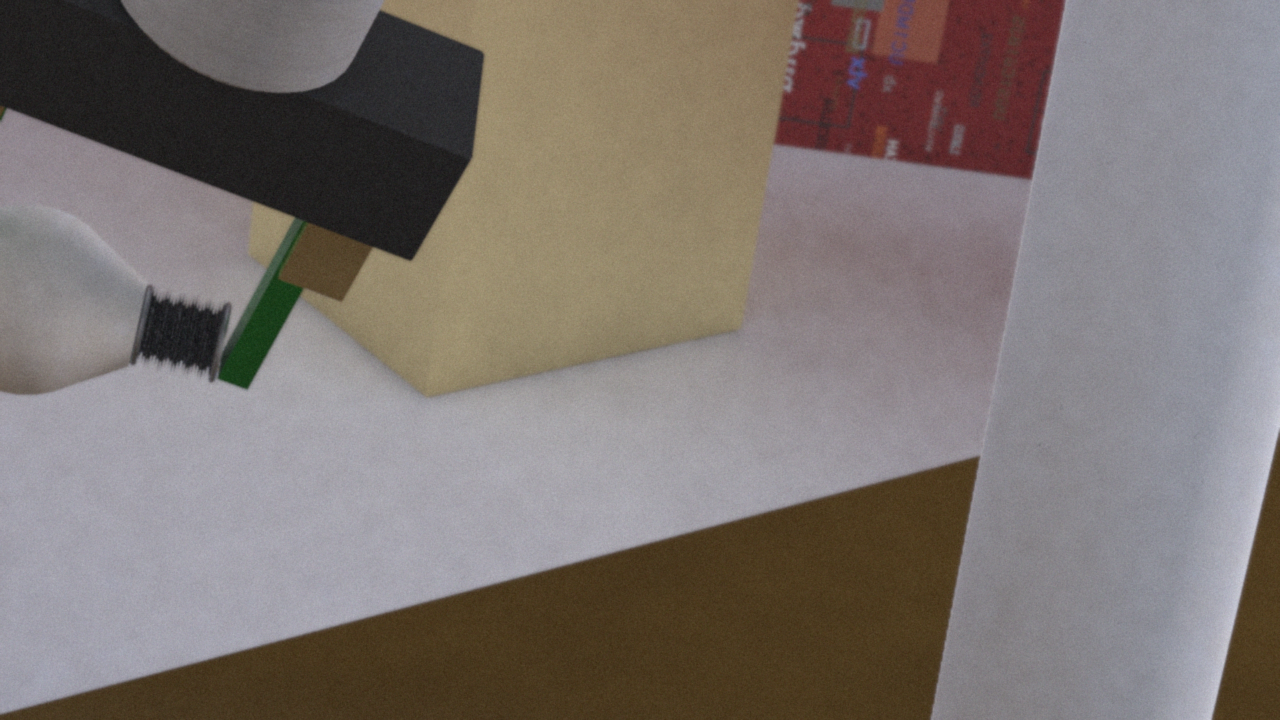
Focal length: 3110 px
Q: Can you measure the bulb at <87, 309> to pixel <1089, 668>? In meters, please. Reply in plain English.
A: It comes to 0.33 meters.
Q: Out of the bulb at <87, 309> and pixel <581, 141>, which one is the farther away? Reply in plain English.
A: Pixel <581, 141> is deeper.
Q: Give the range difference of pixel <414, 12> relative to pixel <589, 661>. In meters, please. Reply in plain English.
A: Pixel <414, 12> is farther by 1.50 meters.
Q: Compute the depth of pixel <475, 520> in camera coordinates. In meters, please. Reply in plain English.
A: I'd say 2.64 meters.
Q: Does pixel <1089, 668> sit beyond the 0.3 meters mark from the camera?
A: yes
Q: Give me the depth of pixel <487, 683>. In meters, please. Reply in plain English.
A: 1.20 meters from the camera.
